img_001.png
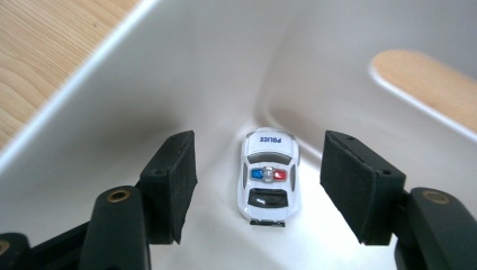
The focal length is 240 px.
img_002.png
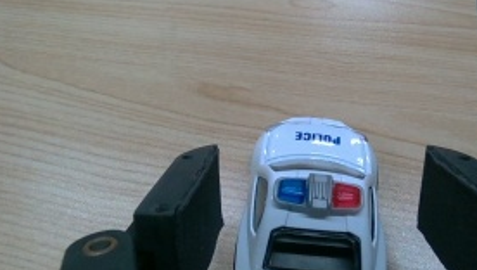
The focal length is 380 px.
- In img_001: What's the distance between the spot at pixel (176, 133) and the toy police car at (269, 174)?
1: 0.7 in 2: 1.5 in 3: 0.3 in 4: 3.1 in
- 4
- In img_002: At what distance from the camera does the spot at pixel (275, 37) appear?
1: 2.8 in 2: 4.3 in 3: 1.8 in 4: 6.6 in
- 4
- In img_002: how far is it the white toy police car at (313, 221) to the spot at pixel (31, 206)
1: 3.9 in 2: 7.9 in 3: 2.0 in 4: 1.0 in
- 1
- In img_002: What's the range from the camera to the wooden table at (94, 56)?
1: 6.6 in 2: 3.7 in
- 1
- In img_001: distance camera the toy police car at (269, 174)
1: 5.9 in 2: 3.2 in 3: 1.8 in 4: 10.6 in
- 1
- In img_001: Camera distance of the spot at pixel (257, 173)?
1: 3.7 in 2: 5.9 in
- 2
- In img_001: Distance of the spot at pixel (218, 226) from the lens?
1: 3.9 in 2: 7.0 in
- 2
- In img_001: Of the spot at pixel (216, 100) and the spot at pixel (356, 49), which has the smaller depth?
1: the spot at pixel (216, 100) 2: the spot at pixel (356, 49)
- 2
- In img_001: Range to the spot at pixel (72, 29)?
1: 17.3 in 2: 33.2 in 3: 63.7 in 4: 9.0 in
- 4
